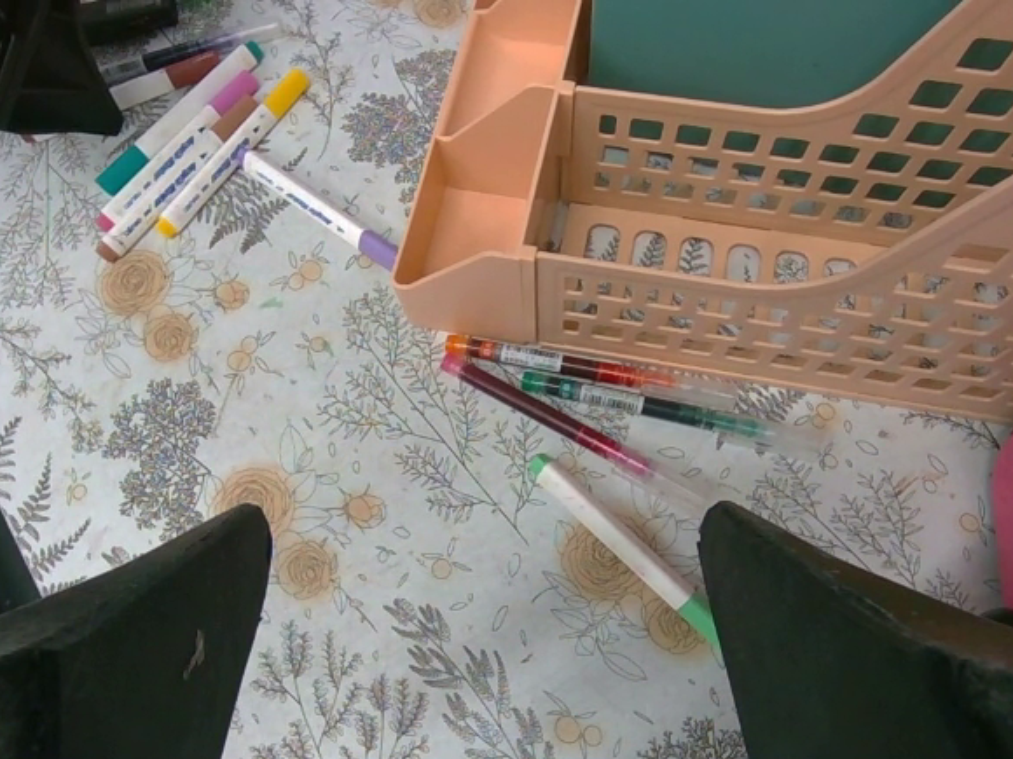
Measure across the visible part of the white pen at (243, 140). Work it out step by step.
Actual size ≈ 12.1 cm
Endpoints: (163, 231), (303, 73)
Size in pixels = √((303 - 163)² + (231 - 73)²) = 211 px
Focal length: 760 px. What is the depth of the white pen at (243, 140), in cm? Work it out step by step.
Distance from the camera = focal length · actual size / size in pixels = 760 · 12.1 / 211 = 43.6 cm
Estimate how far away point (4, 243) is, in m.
0.422
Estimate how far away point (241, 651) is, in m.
0.133
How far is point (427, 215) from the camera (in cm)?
37.7
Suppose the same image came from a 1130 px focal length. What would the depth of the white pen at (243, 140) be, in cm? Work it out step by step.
Distance from the camera = focal length · actual size / size in pixels = 1130 · 12.1 / 211 = 64.8 cm
